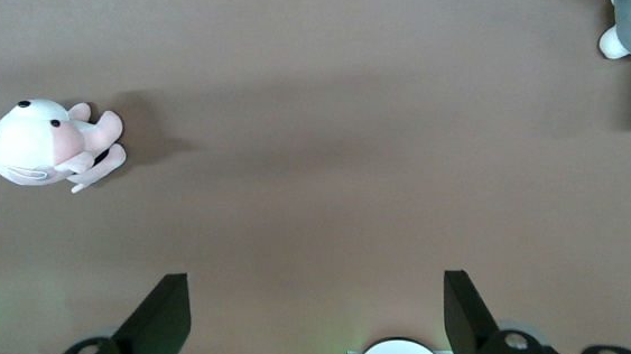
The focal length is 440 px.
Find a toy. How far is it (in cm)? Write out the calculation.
Location: (43, 145)
Opposite edges: (51, 183), (62, 106)
Size in the image = sqrt((62 - 51)^2 + (183 - 106)^2) = 78 px
Physical size ≈ 10.3 cm
Depth = focal length * physical size / size in the image = 440 * 10.3 / 78 = 58.1 cm
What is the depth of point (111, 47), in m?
0.656
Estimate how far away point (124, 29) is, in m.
0.645
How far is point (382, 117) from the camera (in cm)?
63.0
